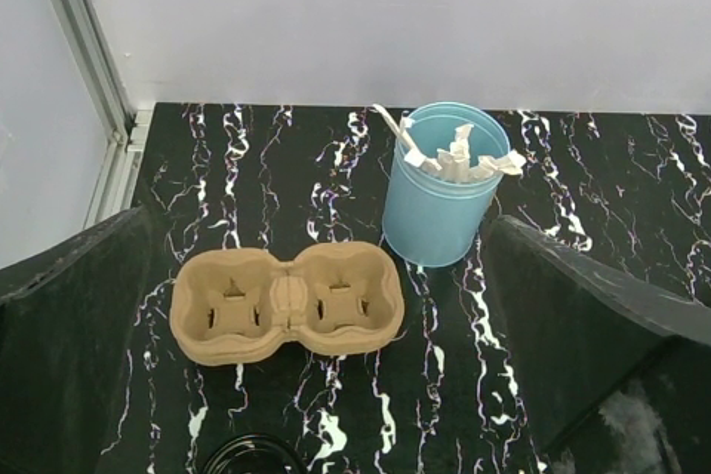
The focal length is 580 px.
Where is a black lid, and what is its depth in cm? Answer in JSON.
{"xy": [255, 470], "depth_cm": 43.5}
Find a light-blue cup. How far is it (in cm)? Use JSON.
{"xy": [433, 218], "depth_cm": 56.6}
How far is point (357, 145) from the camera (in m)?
0.745
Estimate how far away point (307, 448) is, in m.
0.524
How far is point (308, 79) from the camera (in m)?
0.744
